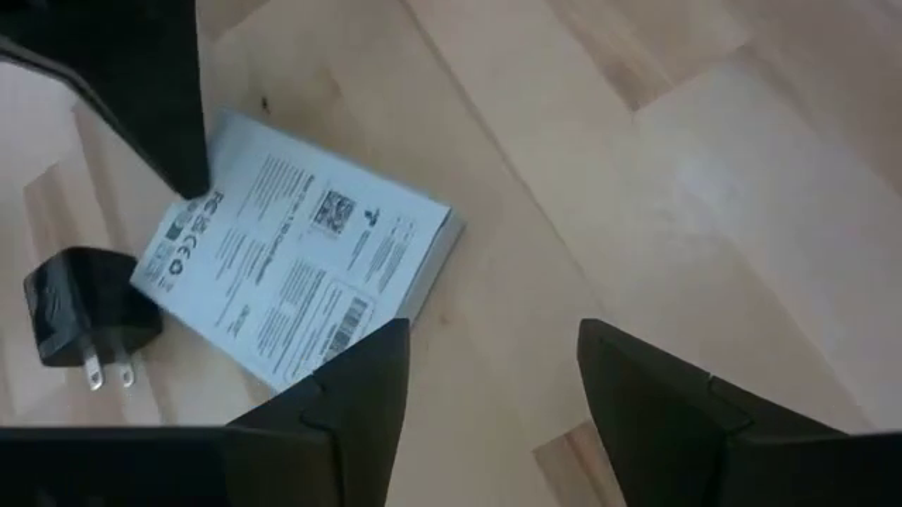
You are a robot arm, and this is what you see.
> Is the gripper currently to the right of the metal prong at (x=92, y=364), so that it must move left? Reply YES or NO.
YES
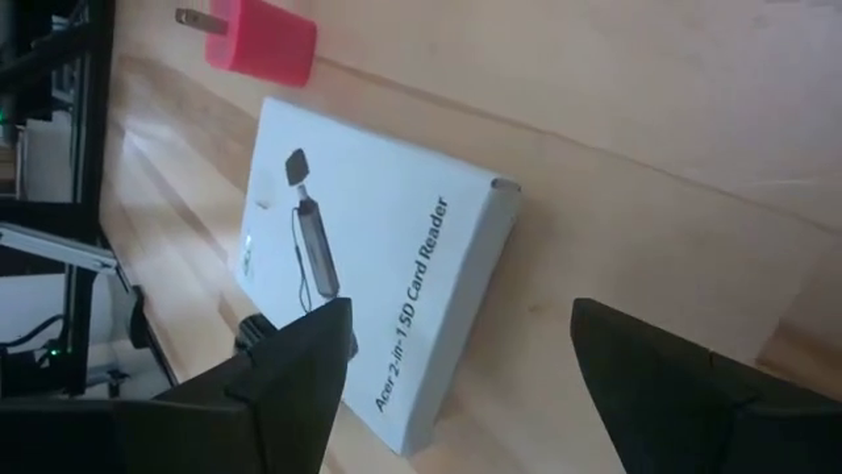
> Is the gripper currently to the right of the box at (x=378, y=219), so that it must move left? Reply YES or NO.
YES
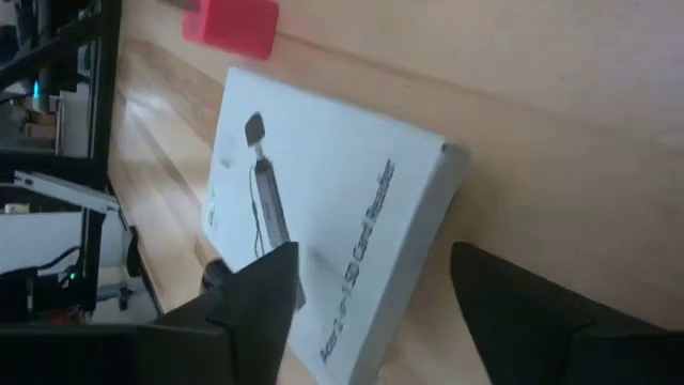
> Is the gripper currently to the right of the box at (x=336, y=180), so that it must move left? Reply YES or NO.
YES
